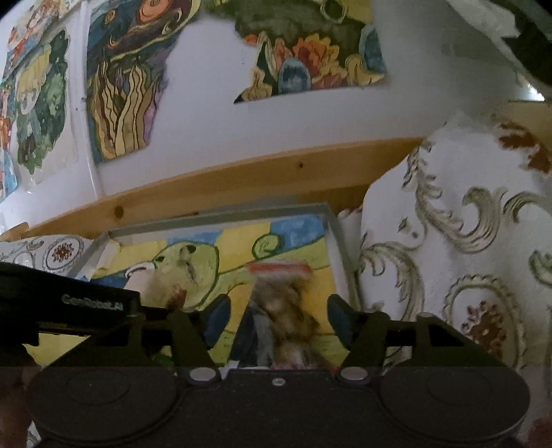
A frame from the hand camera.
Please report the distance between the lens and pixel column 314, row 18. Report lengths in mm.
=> 287 millimetres.
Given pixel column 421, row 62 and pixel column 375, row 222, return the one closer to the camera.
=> Pixel column 375, row 222.
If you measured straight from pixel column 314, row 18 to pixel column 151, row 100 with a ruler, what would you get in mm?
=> 294 millimetres.
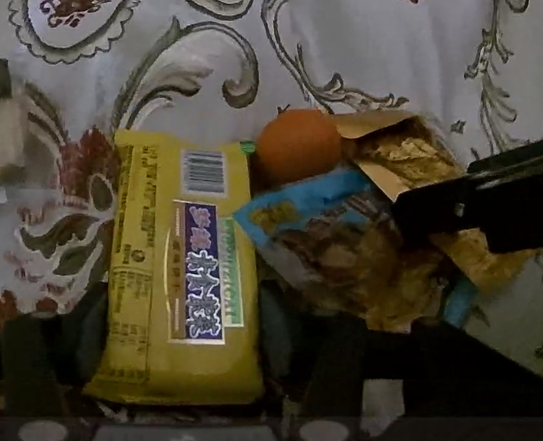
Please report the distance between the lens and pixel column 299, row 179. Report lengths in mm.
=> 196 millimetres.
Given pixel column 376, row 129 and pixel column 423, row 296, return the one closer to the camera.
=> Pixel column 423, row 296.
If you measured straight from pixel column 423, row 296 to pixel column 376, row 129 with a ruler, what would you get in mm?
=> 75 millimetres.
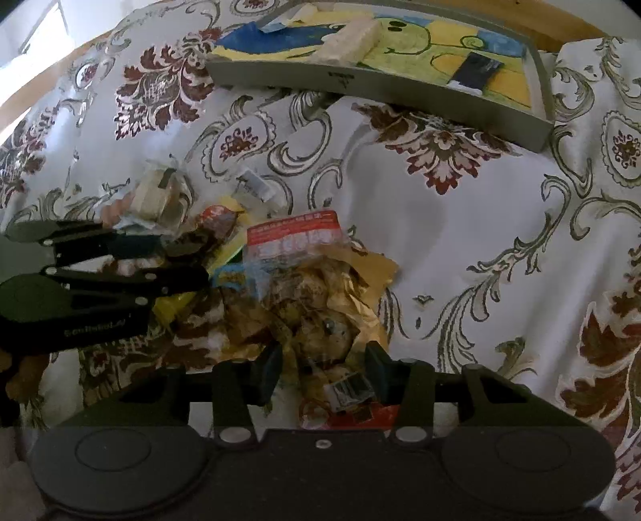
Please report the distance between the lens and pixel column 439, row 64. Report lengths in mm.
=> 250 millimetres.
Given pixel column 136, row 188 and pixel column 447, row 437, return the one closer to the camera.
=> Pixel column 447, row 437.
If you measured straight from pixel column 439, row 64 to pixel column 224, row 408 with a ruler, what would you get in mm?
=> 356 millimetres.
